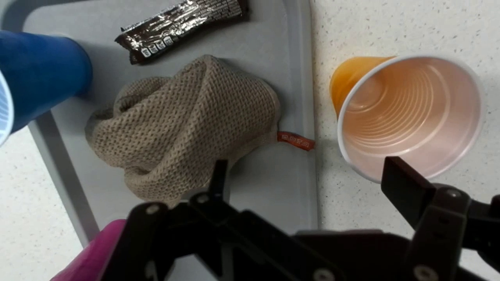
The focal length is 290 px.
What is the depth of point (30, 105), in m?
0.20
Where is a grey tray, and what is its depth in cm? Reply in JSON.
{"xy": [263, 45], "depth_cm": 28.0}
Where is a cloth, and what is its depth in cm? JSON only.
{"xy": [186, 120], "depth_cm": 23.9}
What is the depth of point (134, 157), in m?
0.25
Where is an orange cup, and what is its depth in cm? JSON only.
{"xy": [407, 98], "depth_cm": 24.9}
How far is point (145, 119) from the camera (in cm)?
23.2
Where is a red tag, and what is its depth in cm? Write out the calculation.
Location: (290, 137)
Endpoints: (277, 134), (314, 146)
Span in the image = sqrt((314 - 277)^2 + (146 - 134)^2) = 39 px
Real span: about 4.2 cm
Depth = focal length * real span / span in the image = 290 * 4.2 / 39 = 31.2 cm
